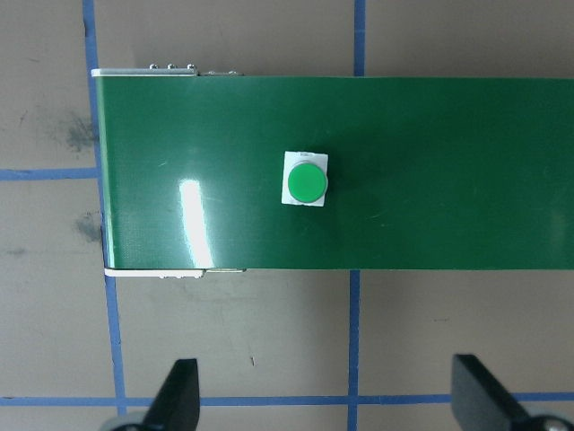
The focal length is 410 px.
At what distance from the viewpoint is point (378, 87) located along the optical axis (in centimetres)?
31.4

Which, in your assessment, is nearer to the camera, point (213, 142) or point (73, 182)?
point (213, 142)

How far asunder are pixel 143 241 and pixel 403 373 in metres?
0.29

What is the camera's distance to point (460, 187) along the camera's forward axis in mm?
324

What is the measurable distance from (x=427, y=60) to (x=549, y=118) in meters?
0.12

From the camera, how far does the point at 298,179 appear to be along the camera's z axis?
0.964 feet

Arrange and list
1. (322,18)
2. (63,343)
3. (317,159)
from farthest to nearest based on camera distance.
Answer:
(63,343)
(322,18)
(317,159)

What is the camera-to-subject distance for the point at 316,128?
31.9cm

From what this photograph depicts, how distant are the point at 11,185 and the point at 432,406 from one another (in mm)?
474

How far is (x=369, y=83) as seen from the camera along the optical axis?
31.3 centimetres

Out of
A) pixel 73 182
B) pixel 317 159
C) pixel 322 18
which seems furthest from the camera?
pixel 73 182

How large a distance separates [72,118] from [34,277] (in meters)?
0.16

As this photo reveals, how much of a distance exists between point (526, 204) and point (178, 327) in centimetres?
33.6

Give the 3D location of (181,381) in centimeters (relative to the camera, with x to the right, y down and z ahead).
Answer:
(-3.4, 5.1, 12.7)

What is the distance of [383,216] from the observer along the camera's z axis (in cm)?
32.8

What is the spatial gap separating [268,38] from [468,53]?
181 millimetres

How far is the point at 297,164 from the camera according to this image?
0.973 feet

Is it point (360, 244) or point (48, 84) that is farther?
point (48, 84)

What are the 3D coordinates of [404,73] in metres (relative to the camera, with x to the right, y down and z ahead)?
(0.103, -0.127, 0.377)

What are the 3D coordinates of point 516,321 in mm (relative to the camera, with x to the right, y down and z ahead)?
(224, 109, 414)

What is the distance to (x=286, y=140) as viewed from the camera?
0.32 metres

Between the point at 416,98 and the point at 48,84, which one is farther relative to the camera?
the point at 48,84

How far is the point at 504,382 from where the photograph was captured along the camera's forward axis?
16.72 inches
